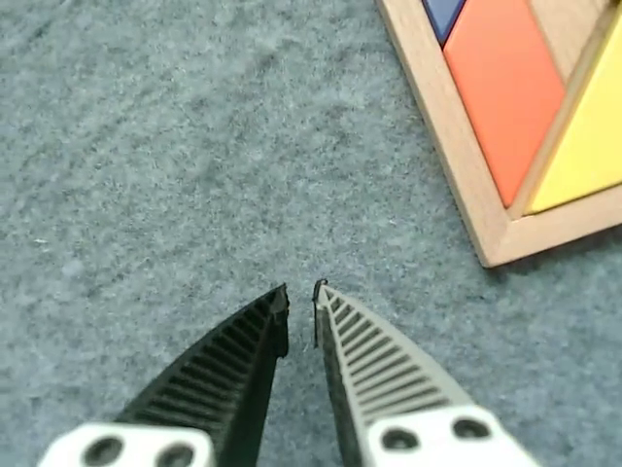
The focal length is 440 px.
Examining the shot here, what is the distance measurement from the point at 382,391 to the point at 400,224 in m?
0.059

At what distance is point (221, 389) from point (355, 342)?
3.2 centimetres

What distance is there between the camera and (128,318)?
14.5cm

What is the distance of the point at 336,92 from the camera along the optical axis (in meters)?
0.139

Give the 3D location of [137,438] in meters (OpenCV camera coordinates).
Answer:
(-0.027, 0.032, 0.069)

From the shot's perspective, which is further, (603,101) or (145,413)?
(603,101)

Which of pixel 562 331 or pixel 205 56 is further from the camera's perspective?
pixel 205 56

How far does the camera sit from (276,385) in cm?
13.6

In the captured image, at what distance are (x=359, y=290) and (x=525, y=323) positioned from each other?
1.89 inches

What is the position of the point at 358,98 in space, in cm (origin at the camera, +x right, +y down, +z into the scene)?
(1.5, -4.2, 13.8)

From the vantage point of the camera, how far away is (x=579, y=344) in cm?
12.3

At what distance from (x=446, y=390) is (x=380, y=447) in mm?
21

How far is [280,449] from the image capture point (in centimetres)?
13.5

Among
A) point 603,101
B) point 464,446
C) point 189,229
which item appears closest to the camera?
point 464,446

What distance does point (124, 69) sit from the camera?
150 mm

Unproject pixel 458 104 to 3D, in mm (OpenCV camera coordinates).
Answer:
(41, -36, 124)

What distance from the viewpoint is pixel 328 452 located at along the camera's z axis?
13.3 cm

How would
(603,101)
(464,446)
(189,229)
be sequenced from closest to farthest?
(464,446)
(603,101)
(189,229)

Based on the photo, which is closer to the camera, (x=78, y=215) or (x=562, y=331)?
(x=562, y=331)

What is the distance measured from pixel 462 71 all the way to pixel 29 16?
15.2 cm

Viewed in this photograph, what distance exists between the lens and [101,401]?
0.473 ft

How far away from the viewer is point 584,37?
0.121m

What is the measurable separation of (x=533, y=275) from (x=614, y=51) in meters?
0.064
